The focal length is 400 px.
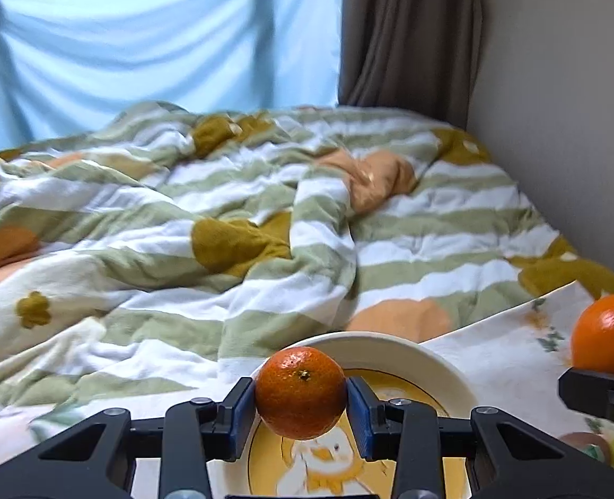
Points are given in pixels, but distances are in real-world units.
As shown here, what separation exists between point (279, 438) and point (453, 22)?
130.5cm

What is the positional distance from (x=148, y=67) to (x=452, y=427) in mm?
1362

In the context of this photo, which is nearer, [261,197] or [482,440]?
[482,440]

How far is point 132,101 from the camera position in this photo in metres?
1.20

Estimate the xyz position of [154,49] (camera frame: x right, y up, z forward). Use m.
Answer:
(-0.489, 0.672, 1.111)

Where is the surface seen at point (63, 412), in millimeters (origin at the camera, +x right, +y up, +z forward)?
(-210, -133, 271)

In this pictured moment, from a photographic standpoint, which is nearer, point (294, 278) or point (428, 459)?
point (428, 459)

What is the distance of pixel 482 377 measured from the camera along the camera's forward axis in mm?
305

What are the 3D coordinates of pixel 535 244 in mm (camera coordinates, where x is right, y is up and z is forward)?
(459, 21, 702)

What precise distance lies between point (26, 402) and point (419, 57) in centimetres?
137.9

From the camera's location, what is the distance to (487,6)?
3.184 feet

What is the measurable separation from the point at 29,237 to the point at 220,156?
0.48 m

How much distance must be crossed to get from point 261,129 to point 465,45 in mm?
728

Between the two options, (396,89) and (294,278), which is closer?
(294,278)

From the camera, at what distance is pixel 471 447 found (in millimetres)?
86

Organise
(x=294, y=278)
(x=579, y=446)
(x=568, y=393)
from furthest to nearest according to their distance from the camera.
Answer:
(x=294, y=278) > (x=579, y=446) > (x=568, y=393)

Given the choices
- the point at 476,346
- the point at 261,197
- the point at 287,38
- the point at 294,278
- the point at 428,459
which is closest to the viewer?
the point at 428,459

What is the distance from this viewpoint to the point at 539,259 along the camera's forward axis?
0.66 metres

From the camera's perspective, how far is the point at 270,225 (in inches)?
28.44

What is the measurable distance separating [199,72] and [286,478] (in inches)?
50.41

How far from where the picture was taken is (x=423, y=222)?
766 mm

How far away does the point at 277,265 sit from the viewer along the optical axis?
1.871 ft

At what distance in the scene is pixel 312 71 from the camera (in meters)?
1.33
